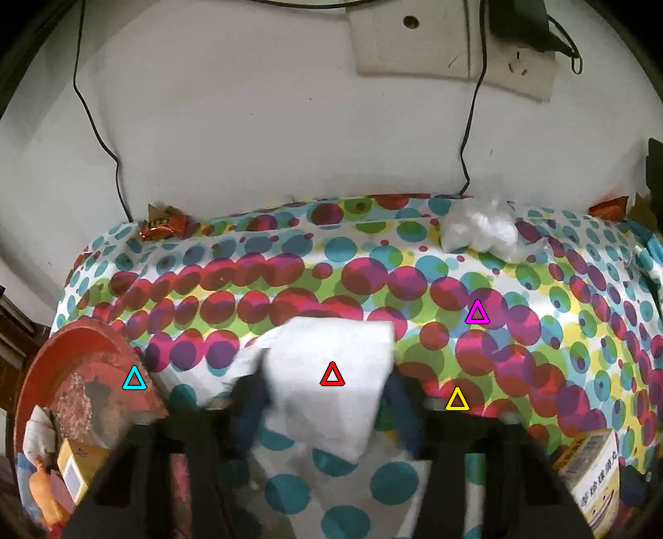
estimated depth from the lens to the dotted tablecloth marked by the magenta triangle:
14 cm
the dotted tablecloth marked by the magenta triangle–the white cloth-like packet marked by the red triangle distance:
11 cm
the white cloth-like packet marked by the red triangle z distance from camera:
10 cm
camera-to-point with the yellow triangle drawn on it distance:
12 cm
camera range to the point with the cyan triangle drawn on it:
11 cm
